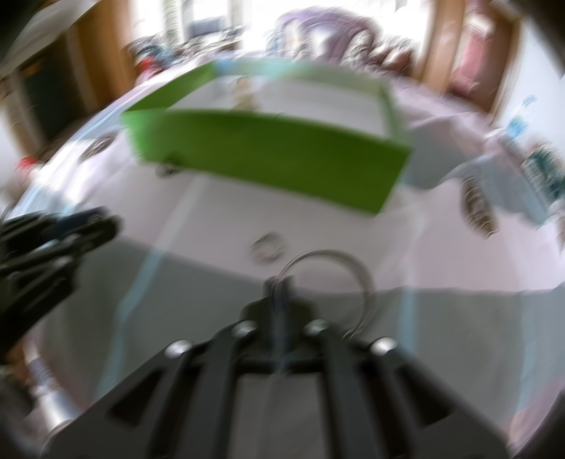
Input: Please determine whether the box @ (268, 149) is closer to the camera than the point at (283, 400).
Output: No.
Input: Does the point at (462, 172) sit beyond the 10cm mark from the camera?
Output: Yes.
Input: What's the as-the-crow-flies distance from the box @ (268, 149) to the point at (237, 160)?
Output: It comes to 3.6cm.
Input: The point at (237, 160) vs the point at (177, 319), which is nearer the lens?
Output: The nearer one is the point at (177, 319).
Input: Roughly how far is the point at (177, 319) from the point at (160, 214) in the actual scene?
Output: About 10.0cm, straight-line.
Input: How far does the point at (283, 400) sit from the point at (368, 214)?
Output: About 16.1cm.
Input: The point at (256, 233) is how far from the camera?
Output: Maybe 17.0cm.
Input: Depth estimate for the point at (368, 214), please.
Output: Somewhere near 18.1cm.
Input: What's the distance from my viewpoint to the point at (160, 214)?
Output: Somewhere near 18.0cm.
